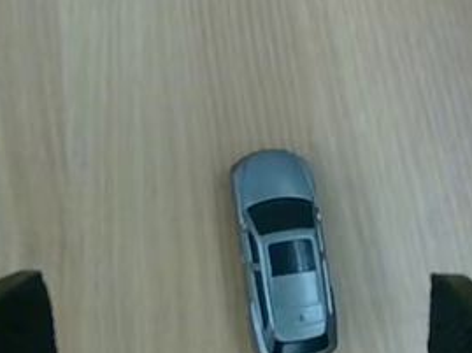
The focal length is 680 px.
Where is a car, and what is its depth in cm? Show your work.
Pixel: (292, 311)
Edges: (242, 264), (326, 253)
Size in the image = √((326 − 242)² + (264 − 253)²) = 85 px
Physical size ≈ 2.6 cm
Depth = focal length × physical size / size in the image = 680 × 2.6 / 85 = 20.8 cm
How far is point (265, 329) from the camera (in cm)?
20.1
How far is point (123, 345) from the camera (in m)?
0.210
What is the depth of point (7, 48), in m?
0.229
